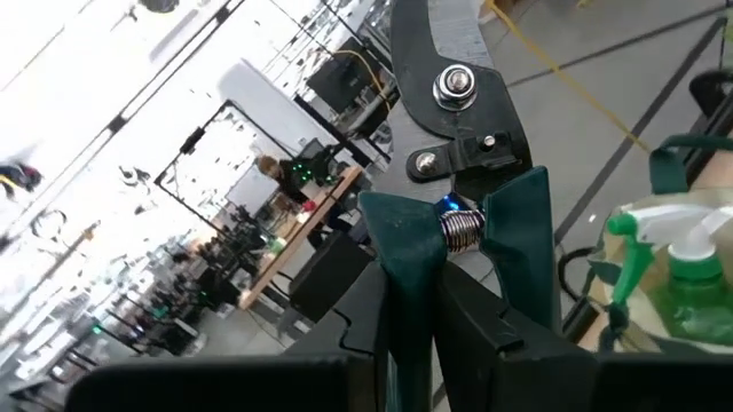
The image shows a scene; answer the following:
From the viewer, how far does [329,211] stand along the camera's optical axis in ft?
8.591

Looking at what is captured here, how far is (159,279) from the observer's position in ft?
13.394

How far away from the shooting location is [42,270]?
12.696ft

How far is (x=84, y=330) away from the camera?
4.049m

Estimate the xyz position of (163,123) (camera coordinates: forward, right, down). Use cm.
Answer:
(372.2, -208.5, -88.1)

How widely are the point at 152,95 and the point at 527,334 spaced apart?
436.8 cm

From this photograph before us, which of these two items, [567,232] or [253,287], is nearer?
[567,232]

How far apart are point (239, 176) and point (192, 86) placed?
1002mm

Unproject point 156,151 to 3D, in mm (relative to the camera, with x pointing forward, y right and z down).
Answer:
(3765, -2179, -598)

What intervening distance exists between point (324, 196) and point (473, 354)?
105.48 inches

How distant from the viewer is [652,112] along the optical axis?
2088 mm

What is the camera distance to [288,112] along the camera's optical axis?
384.5cm

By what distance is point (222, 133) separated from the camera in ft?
12.492

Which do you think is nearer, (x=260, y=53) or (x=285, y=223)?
(x=285, y=223)

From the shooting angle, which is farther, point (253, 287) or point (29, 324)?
point (29, 324)

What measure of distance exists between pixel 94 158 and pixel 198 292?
173.9 centimetres

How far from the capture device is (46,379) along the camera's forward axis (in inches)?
160.24
